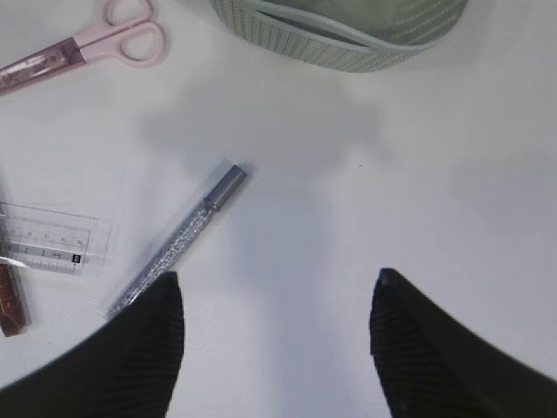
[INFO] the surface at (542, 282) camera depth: 13 inches
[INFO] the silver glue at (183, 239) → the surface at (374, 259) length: 5 inches
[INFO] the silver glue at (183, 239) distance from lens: 11 inches
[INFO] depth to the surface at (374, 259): 12 inches
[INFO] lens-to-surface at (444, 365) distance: 3 inches
